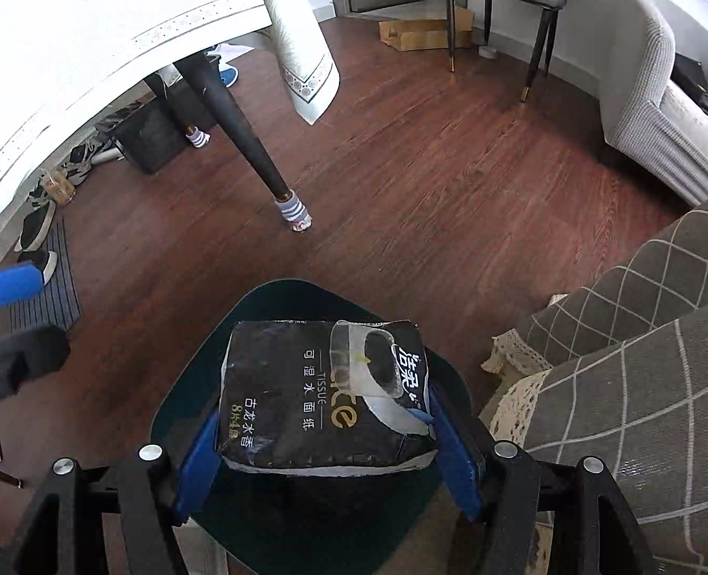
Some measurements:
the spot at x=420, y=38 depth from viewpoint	107.6 cm
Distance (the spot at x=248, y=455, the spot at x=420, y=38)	153.5 cm
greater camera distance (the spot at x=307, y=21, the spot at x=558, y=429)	the spot at x=307, y=21
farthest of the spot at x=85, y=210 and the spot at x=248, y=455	the spot at x=85, y=210
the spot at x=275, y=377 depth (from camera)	10.3 cm
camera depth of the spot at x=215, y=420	9.1 cm
